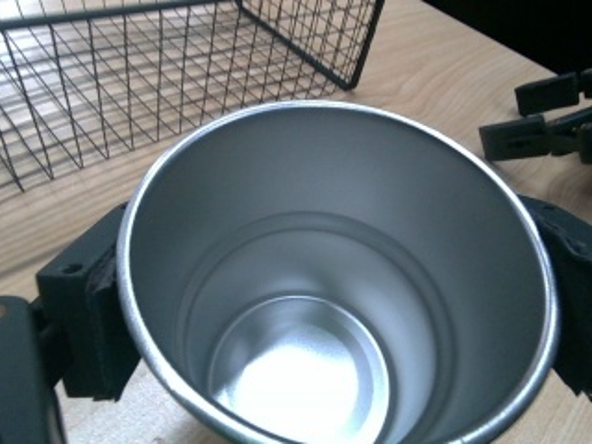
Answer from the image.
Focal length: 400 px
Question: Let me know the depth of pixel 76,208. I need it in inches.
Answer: Estimated at 7.5 in.

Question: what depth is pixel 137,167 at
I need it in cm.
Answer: I'd say 21.2 cm.

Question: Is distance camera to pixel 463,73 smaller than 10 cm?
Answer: No.

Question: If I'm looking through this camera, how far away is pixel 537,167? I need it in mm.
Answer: Roughly 272 mm.

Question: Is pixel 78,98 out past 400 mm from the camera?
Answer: No.

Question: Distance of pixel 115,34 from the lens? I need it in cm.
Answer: Maybe 28.9 cm.

